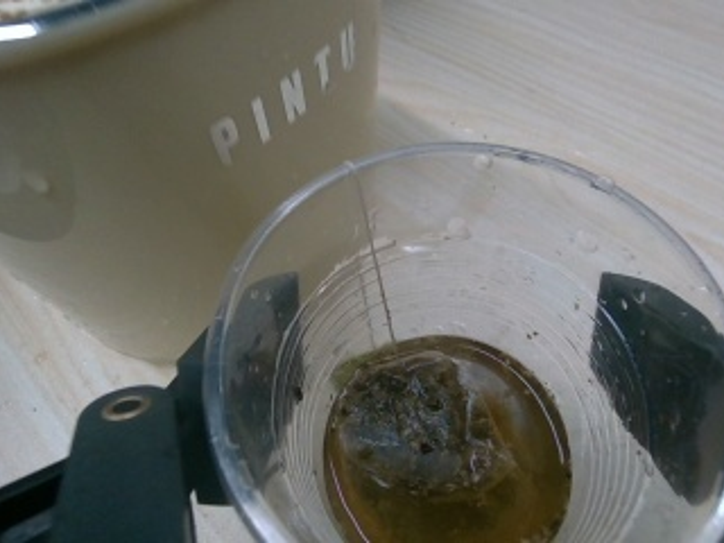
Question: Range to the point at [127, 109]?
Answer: 0.095m from the camera.

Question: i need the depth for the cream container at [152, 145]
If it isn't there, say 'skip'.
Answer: About 0.105m.

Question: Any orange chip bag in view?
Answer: no

